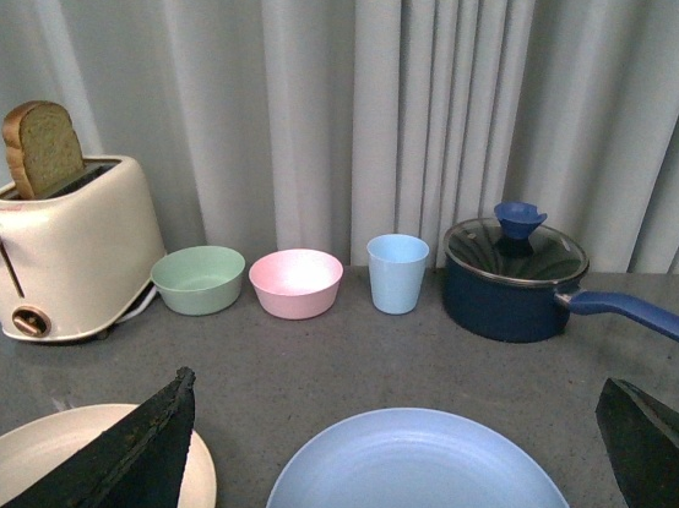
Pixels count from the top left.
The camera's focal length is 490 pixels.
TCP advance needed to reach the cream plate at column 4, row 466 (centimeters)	18.3
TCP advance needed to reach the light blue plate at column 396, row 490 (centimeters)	17.7
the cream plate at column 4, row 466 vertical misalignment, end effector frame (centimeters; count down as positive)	+25.1
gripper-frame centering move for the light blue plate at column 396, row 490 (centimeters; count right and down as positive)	+2.7, +26.8
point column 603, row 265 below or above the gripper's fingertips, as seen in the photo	above
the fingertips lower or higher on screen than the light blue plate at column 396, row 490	higher
